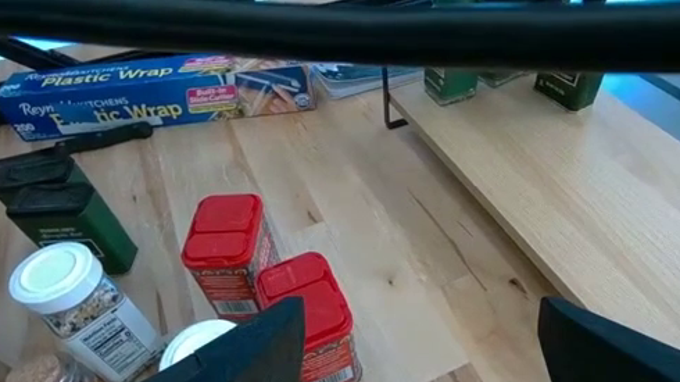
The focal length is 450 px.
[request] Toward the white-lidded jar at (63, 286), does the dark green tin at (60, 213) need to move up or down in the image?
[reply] Down
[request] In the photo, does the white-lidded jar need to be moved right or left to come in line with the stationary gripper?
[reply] Right
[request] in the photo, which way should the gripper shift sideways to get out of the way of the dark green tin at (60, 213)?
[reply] Right
